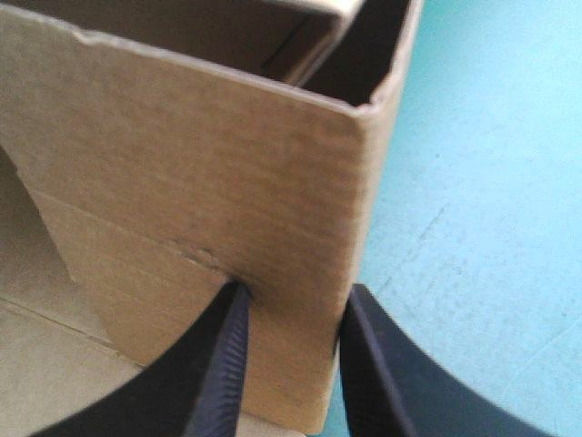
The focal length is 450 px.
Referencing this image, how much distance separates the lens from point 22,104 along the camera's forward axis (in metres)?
0.100

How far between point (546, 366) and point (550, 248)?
2.52 inches

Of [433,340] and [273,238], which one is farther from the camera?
[433,340]

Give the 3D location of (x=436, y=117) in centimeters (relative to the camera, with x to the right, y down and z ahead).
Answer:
(9.7, -5.2, 29.6)

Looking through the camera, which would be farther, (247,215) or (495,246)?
(495,246)

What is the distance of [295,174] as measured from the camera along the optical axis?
0.081 m

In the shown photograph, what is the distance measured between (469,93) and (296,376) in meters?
0.234

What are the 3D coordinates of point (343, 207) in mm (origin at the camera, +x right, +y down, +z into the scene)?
(10, 2, 83)

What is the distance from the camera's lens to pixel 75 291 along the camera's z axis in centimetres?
25.0

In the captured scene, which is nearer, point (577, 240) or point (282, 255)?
point (282, 255)

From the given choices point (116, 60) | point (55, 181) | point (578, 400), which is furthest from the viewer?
point (578, 400)

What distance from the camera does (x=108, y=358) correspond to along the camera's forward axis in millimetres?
231

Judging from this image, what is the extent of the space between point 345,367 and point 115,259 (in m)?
0.077

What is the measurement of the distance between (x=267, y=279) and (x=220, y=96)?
51 mm

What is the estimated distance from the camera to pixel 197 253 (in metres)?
0.115

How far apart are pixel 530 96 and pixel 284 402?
25.1 cm

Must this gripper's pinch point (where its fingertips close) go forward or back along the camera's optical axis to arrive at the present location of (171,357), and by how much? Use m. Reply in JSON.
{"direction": "back", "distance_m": 0.040}

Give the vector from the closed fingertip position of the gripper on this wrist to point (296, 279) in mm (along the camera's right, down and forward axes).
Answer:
(0, -13, -17)

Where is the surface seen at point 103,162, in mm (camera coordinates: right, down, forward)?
(-42, -8, 102)

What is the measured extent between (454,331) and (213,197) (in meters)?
0.181

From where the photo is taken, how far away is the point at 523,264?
0.245 metres

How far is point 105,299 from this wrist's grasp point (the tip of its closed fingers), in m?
0.088

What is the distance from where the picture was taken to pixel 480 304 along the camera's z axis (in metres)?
0.235

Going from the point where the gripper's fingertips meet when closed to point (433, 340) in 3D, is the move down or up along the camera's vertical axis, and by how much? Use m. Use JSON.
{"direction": "down", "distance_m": 0.040}

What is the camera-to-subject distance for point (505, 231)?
25.4 cm

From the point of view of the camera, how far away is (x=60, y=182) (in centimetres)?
11.7

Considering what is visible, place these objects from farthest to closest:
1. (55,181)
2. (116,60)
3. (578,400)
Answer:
(578,400) → (55,181) → (116,60)
